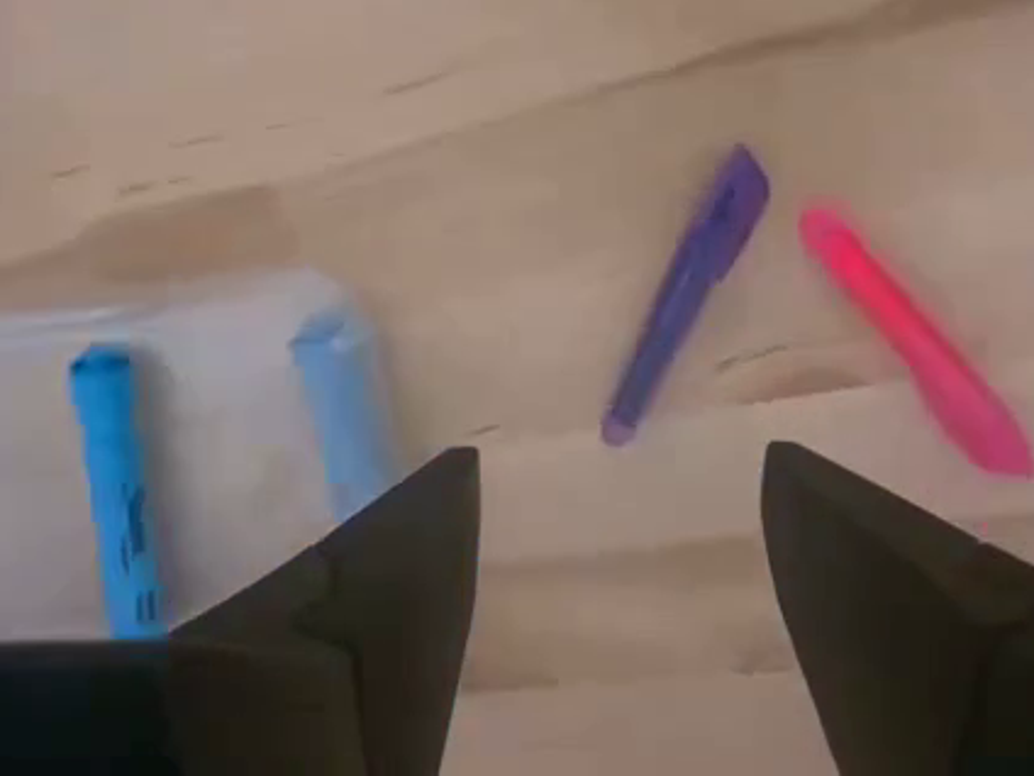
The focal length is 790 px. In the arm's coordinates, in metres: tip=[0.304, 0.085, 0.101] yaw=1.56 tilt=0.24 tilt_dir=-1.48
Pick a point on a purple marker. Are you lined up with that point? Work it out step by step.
Purple marker: at (730, 213)
Spot straight below the gripper: (692, 260)
Offset right in the image: about 0.009 m
Offset up in the image: about 0.012 m
Image right, in the arm's axes = (cos(yaw), sin(yaw)) = (cos(1.56), sin(1.56)) = (0.011, 1.000)
Image up, in the arm's axes = (-sin(yaw), cos(yaw)) = (-1.000, 0.011)
Move = offset right * image right + offset up * image up = 0.009 * (0.011, 1.000) + 0.012 * (-1.000, 0.011) = (-0.012, 0.009) m
Goal = tip + move = (0.304, 0.085) + (-0.012, 0.009) = (0.292, 0.094) m
Length of the move = sqrt((-0.012)^2 + 0.009^2) = 0.015 m
Lined up (within 0.02 m)? 0.015 < 0.02, so yes
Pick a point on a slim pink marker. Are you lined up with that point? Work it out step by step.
Slim pink marker: at (974, 413)
Spot straight below the gripper: (692, 260)
Offset right in the image: about 0.076 m
Offset up in the image: about -0.037 m
Image right, in the arm's axes = (cos(yaw), sin(yaw)) = (cos(1.56), sin(1.56)) = (0.011, 1.000)
Image up, in the arm's axes = (-sin(yaw), cos(yaw)) = (-1.000, 0.011)
Move = offset right * image right + offset up * image up = 0.076 * (0.011, 1.000) + (-0.037) * (-1.000, 0.011) = (0.038, 0.076) m
Goal = tip + move = (0.304, 0.085) + (0.038, 0.076) = (0.342, 0.161) m
Length of the move = sqrt(0.038^2 + 0.076^2) = 0.085 m
Lined up (within 0.02 m)? 0.085 >= 0.02, so no
